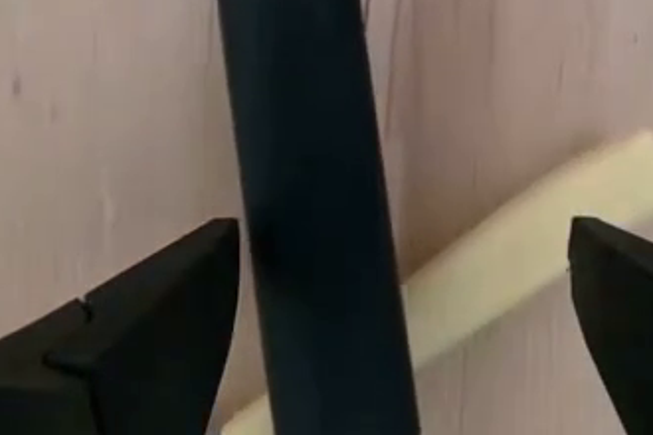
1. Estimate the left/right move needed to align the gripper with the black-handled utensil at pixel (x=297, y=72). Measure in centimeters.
Left: 1.9 centimeters
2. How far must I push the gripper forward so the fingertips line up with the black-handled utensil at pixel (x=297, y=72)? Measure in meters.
0.007 meters
